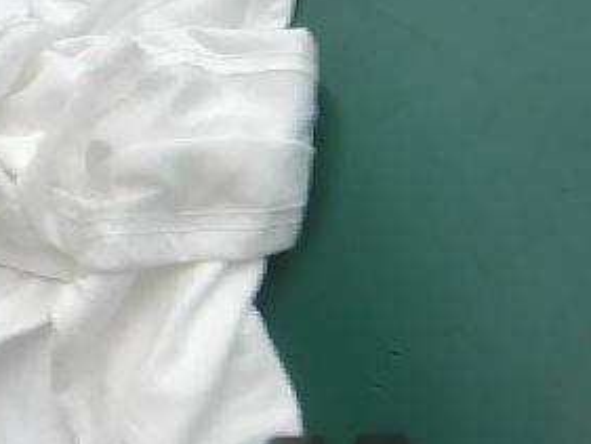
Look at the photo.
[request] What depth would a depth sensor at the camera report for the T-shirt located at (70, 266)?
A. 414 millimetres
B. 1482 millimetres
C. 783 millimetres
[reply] A
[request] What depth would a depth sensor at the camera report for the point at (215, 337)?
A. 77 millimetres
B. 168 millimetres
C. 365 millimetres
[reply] C
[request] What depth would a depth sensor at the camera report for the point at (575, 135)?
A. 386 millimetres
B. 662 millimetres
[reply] A
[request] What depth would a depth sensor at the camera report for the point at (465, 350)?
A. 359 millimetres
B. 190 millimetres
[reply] A
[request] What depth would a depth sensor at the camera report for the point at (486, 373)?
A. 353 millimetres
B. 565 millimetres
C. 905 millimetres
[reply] A
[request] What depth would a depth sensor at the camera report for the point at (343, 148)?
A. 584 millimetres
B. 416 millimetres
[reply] B
